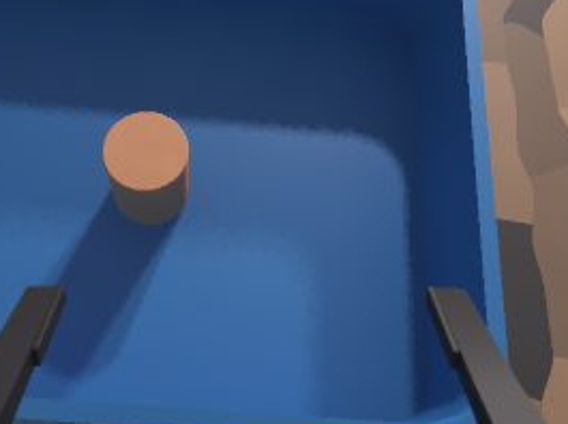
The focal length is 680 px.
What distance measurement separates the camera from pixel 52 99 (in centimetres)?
29.8

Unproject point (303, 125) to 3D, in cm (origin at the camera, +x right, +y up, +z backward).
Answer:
(0.9, 4.0, -31.0)

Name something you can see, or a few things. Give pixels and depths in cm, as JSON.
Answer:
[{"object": "cylinder", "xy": [146, 168], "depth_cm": 24.7}]

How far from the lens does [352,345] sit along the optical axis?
284mm

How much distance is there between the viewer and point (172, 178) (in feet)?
0.812

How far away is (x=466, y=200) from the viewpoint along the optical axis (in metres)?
0.255

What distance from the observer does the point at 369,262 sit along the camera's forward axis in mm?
295

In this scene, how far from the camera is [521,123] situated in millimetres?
329

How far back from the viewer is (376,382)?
0.281 meters

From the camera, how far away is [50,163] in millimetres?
289
